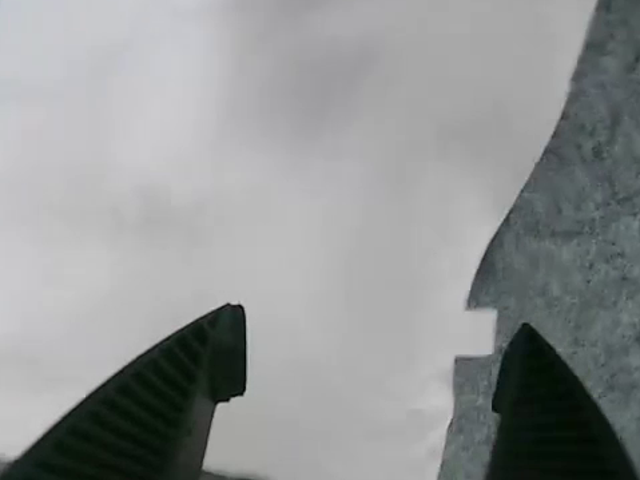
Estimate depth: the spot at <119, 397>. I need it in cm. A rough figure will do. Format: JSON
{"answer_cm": 10}
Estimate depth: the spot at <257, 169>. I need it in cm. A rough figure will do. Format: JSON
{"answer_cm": 18}
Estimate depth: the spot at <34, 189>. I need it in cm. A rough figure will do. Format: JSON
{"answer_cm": 17}
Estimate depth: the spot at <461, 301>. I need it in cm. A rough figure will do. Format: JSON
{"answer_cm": 19}
